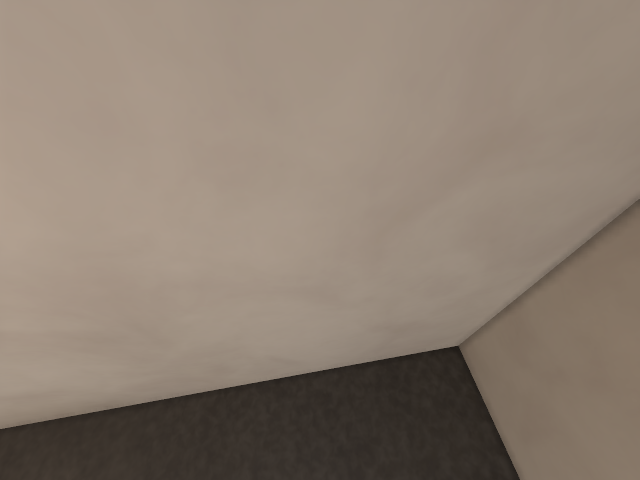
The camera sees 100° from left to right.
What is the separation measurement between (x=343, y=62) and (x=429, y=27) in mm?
102

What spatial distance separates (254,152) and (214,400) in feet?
5.153

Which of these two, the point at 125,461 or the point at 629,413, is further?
the point at 125,461

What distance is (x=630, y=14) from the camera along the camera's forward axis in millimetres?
327

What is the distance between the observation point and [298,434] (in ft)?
4.512

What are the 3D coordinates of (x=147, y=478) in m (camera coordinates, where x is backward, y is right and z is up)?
(-1.295, -0.834, -1.153)

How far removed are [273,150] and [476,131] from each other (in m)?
0.321

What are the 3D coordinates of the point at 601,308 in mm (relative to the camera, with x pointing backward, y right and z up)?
(-777, 817, -199)

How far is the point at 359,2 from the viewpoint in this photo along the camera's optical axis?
0.910 feet

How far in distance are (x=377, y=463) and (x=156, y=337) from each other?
47.02 inches

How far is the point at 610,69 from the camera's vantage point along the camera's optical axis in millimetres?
379

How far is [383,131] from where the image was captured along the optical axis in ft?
1.310

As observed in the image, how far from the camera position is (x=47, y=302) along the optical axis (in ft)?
1.983

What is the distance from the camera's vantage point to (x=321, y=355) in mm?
1305

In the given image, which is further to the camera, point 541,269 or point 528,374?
point 528,374

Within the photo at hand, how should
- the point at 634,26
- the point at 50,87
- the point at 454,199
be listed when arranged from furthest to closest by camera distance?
the point at 454,199, the point at 634,26, the point at 50,87

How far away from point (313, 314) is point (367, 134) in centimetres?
64.8

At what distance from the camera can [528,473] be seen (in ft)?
3.862

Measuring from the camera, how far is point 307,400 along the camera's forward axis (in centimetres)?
146.6

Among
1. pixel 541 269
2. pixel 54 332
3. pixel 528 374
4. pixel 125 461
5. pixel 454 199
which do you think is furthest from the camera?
pixel 125 461

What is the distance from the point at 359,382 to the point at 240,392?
0.671 metres

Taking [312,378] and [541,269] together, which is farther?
[312,378]

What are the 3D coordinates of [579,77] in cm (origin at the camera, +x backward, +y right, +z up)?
(-38.1, 36.9, 23.1)
